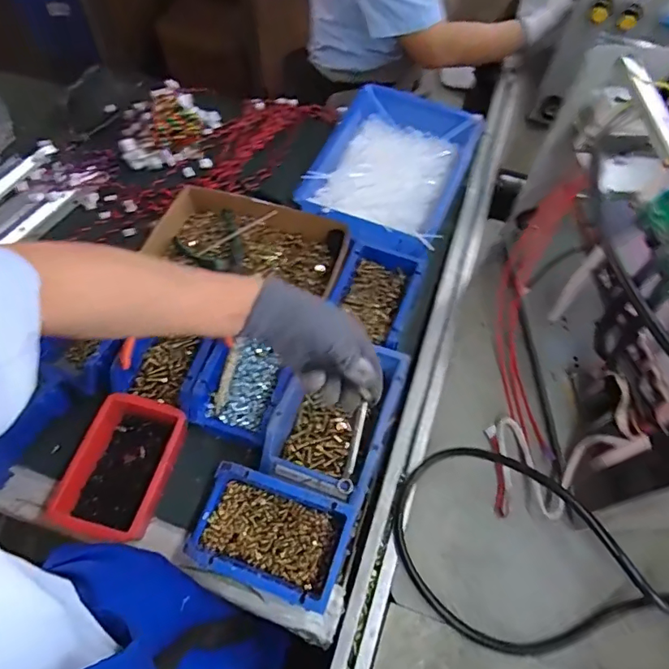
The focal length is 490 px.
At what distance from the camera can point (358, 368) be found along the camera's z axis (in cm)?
44.5

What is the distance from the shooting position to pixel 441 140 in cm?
81.0

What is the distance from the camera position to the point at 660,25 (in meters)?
0.743

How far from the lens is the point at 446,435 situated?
0.638 metres

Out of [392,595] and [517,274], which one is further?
[517,274]

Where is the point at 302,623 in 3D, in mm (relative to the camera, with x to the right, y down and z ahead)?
(-33, 299, 504)

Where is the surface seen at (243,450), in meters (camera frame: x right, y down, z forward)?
(-0.109, 0.139, 0.587)

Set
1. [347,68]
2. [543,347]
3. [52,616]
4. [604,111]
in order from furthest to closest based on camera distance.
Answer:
1. [347,68]
2. [543,347]
3. [604,111]
4. [52,616]

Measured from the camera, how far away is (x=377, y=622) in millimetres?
536

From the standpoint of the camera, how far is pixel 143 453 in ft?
1.912

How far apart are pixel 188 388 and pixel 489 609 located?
418 millimetres

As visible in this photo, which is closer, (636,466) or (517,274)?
(636,466)

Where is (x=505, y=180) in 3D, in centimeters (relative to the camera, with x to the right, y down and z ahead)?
(31.7, -28.5, 90.3)

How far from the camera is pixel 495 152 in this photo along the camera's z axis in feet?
2.981

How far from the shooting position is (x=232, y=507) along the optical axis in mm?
537

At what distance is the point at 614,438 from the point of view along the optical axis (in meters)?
0.562

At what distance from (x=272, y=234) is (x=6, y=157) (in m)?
0.471

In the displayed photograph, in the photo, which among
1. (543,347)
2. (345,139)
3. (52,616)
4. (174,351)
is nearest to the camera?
(52,616)

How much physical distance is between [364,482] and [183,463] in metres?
0.225

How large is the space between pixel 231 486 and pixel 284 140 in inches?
23.64

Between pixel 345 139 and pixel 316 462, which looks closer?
pixel 316 462

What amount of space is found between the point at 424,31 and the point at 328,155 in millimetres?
402

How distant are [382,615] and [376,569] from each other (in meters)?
0.047
